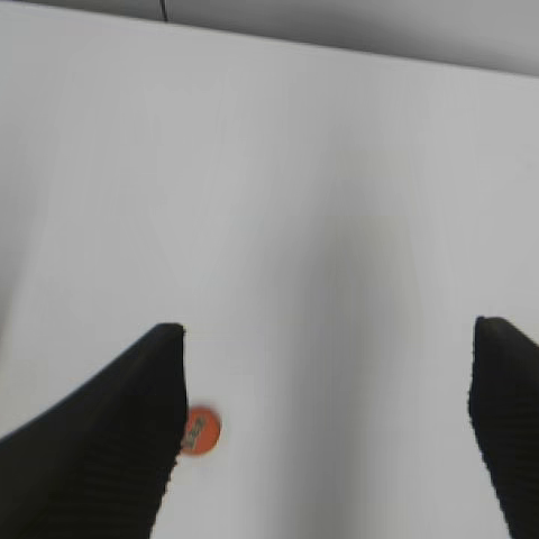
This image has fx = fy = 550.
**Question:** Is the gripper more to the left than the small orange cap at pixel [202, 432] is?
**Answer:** no

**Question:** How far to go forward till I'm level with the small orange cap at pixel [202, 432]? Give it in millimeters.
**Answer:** The small orange cap at pixel [202, 432]: 180 mm.

